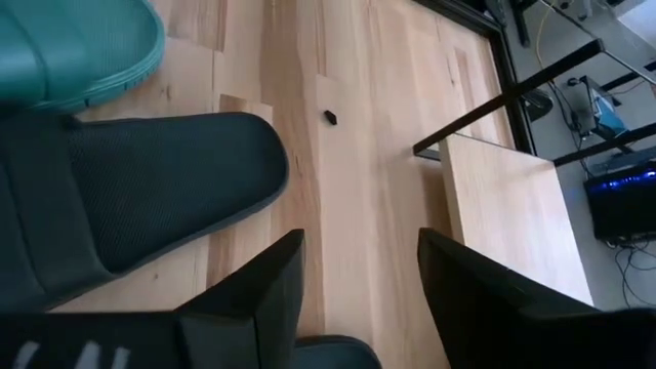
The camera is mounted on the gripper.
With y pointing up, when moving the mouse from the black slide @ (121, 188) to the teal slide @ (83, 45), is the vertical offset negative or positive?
positive

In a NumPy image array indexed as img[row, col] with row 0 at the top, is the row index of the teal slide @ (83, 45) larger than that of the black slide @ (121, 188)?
no

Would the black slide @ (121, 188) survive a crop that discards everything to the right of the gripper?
yes

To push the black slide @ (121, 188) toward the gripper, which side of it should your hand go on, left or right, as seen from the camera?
left

